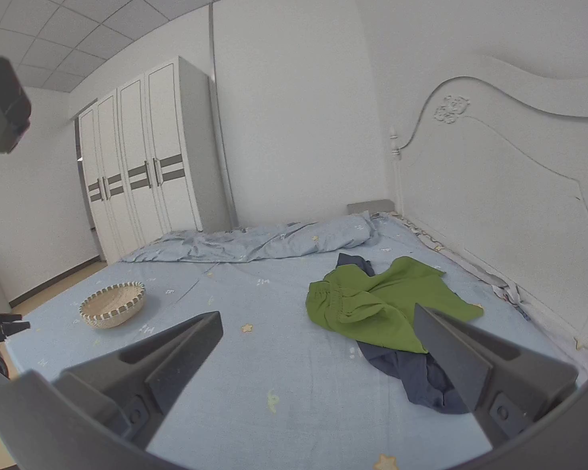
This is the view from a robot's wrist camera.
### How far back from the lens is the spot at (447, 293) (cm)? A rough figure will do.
44

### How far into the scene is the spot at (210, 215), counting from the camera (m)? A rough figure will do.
1.76

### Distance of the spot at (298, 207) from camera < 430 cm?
Yes.

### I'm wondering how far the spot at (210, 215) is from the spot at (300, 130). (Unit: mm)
1121

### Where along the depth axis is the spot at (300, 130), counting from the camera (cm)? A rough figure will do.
176

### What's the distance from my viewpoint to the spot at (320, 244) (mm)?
964

